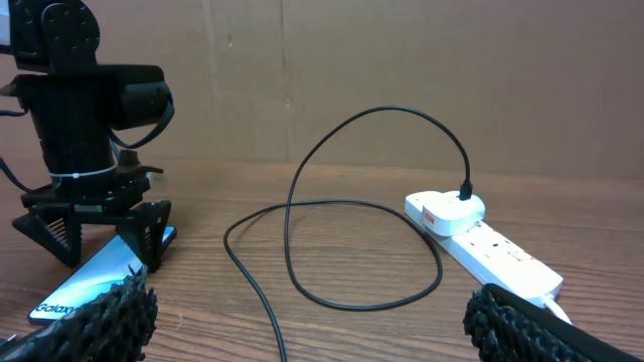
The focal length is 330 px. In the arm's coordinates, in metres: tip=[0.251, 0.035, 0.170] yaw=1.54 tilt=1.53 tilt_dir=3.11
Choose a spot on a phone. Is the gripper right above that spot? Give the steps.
Phone: pixel (104, 272)
Going straight down, the gripper lands: below the image
Error right in the image ≈ -0.242 m
Error up in the image ≈ 0.206 m
Image right, in the arm's axes = (cos(yaw), sin(yaw)) = (cos(1.54), sin(1.54)) = (0.031, 1.000)
Image up, in the arm's axes = (-sin(yaw), cos(yaw)) = (-1.000, 0.031)
Move = error right × image right + error up × image up = -0.242 × (0.031, 1.000) + 0.206 × (-1.000, 0.031) = (-0.214, -0.236) m
Target = tip + move = (0.251, 0.035) + (-0.214, -0.236) = (0.037, -0.201) m
Distance to move = √((-0.214)² + (-0.236)²) = 0.319 m
Lined up (within 0.02 m)? 0.319 ≥ 0.02, so no
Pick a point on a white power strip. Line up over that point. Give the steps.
White power strip: pixel (490, 256)
Going straight down, the gripper lands: below the image
Error right in the image ≈ 0.176 m
Error up in the image ≈ 0.199 m
Image right, in the arm's axes = (cos(yaw), sin(yaw)) = (cos(1.54), sin(1.54)) = (0.031, 1.000)
Image up, in the arm's axes = (-sin(yaw), cos(yaw)) = (-1.000, 0.031)
Move = error right × image right + error up × image up = 0.176 × (0.031, 1.000) + 0.199 × (-1.000, 0.031) = (-0.194, 0.182) m
Target = tip + move = (0.251, 0.035) + (-0.194, 0.182) = (0.057, 0.217) m
Distance to move = √((-0.194)² + 0.182²) = 0.266 m
Lined up to begin with (within 0.02 m)? 0.266 ≥ 0.02, so no
